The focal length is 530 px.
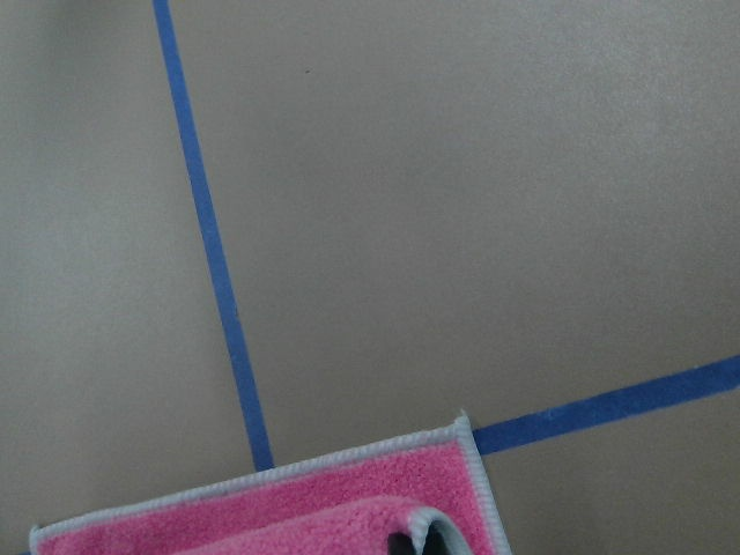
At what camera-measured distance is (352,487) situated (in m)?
0.223

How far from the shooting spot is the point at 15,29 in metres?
0.360

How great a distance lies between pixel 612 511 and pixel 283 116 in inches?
8.77

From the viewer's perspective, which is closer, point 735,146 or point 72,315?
point 735,146

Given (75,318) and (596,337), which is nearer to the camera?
(596,337)

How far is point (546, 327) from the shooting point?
0.678ft

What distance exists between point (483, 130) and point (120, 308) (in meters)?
0.208

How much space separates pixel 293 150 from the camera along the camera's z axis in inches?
10.31

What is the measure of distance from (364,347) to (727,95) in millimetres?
170

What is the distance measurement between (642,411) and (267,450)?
15.6 cm

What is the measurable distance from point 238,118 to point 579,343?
19.8 centimetres

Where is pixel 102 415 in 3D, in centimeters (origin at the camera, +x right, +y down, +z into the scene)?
(-14.1, 7.4, 28.1)

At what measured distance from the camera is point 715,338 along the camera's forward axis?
0.186 meters

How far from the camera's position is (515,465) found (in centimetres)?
20.3

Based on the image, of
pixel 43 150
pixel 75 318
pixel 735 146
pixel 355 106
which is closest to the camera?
pixel 735 146

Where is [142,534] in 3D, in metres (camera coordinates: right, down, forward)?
(-0.109, 0.124, 0.254)

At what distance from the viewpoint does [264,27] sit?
28.1cm

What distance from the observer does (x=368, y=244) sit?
9.43 inches

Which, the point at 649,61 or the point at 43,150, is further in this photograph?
the point at 43,150

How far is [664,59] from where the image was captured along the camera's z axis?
20.6 cm

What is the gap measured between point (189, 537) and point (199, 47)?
0.252 meters

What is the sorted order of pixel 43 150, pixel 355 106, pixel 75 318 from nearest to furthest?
1. pixel 355 106
2. pixel 75 318
3. pixel 43 150

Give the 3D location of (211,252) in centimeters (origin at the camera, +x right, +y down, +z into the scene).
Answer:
(-8.1, -1.2, 27.1)
